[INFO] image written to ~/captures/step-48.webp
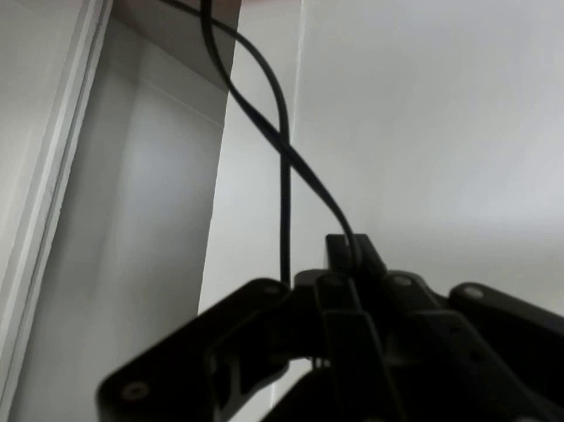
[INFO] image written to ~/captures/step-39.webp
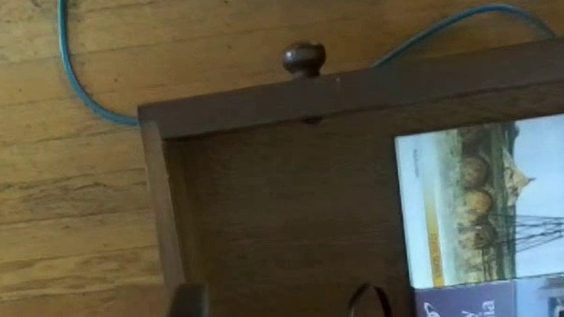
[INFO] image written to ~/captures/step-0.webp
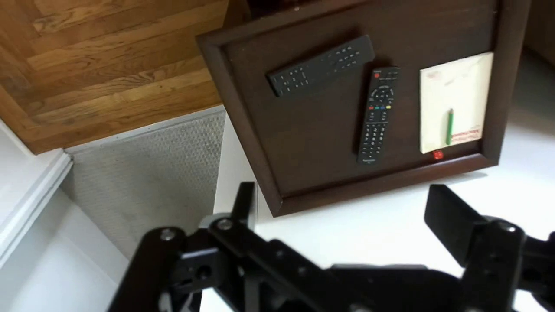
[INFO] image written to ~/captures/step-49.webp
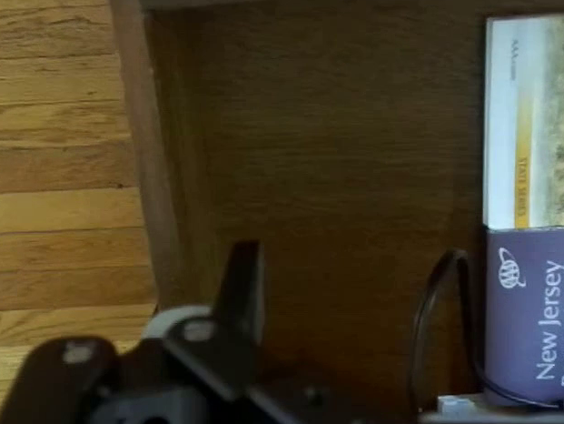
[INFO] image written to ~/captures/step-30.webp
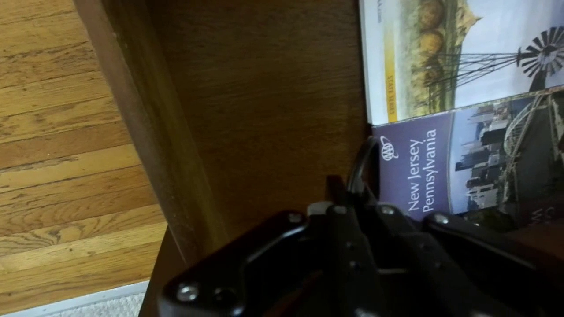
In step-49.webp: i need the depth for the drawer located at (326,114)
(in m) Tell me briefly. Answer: It's about 0.302 meters away.
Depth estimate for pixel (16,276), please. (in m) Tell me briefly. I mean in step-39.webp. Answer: It's roughly 0.916 meters from the lens.
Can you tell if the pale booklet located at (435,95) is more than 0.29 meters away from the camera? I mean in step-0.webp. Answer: Yes
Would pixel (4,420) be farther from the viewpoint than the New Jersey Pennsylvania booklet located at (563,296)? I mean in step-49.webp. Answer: No
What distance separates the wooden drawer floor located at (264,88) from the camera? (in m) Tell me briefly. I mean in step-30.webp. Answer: I'd say 0.226 meters.
